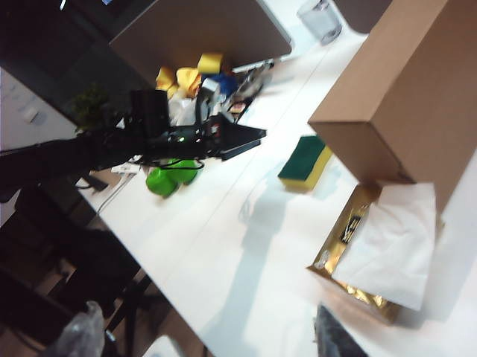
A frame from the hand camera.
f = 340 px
[request] For the shortest reach from an image edge to the tissue pack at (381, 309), should the arm enter from the right or left edge?
[reply] right
[request] If the arm reached for the image centre instead of the tissue pack, which way would it be off from the tissue pack, left or right?
[reply] left
[request] Would the left arm have the shorter reach to the brown cardboard box at (396, 117), if arms stood at the photo's left and right edges?
[reply] no
